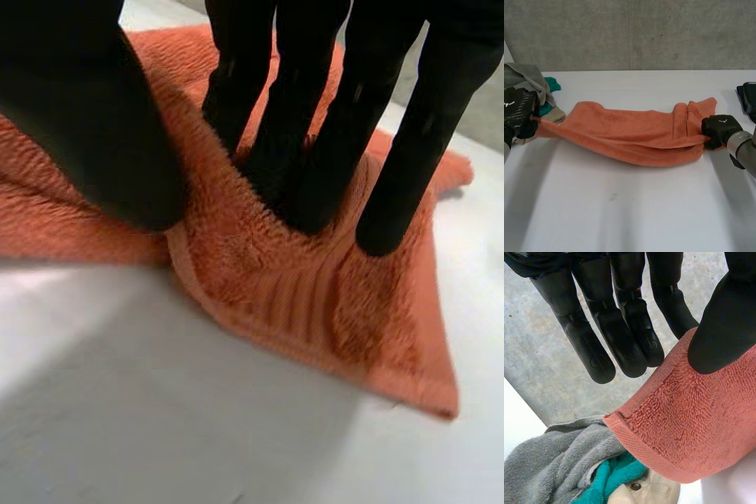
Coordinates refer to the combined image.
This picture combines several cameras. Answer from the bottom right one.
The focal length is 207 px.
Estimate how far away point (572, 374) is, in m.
0.658
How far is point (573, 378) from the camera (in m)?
0.662
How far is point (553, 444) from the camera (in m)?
0.361
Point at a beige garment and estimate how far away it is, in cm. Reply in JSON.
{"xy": [652, 491], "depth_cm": 29.7}
